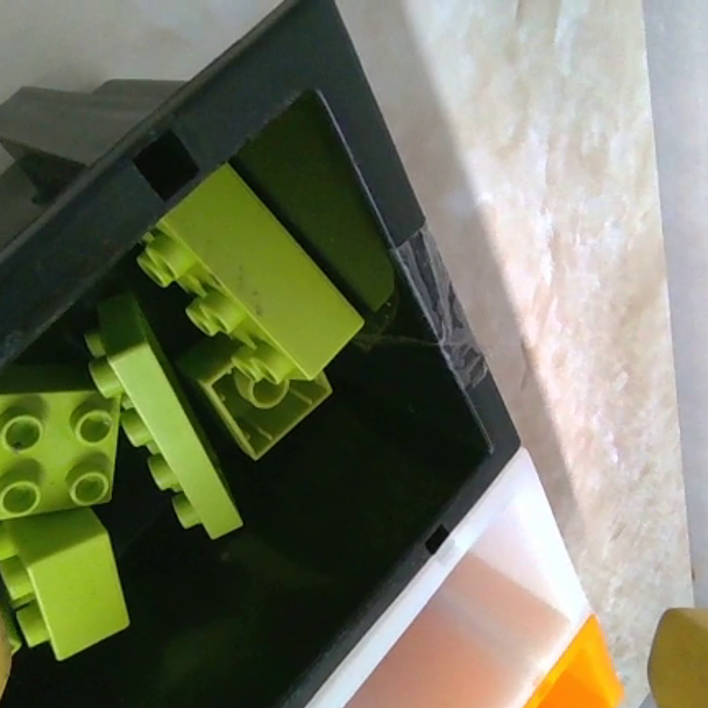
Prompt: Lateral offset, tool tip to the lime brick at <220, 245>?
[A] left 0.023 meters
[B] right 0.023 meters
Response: [A] left 0.023 meters

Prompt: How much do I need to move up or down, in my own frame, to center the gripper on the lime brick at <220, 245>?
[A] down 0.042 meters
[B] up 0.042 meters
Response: [B] up 0.042 meters

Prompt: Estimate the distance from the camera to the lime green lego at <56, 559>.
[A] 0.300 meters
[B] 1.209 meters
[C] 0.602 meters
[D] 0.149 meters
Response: [D] 0.149 meters

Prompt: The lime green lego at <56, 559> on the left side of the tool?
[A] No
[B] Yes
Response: [B] Yes

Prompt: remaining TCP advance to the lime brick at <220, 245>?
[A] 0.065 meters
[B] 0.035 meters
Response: [A] 0.065 meters

